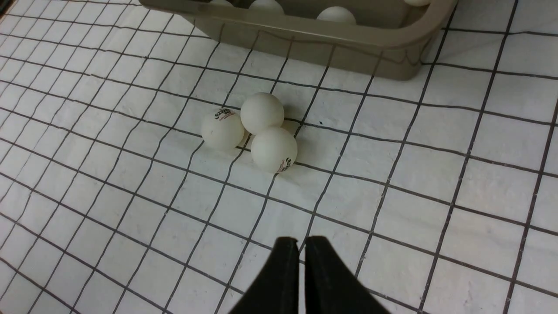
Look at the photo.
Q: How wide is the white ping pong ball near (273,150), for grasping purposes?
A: 4.0 cm.
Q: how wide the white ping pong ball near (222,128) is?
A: 3.8 cm.
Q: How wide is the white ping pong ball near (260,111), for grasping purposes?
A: 3.9 cm.
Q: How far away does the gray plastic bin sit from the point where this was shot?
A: 26.1 cm.
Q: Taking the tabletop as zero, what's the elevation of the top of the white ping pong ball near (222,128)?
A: 3.7 cm.
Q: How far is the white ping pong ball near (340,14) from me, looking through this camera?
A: 35.1 cm.
